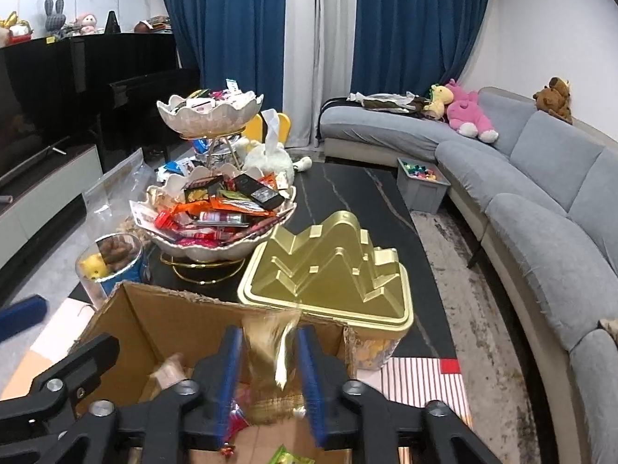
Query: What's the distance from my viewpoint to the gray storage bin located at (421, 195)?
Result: 1.408 metres
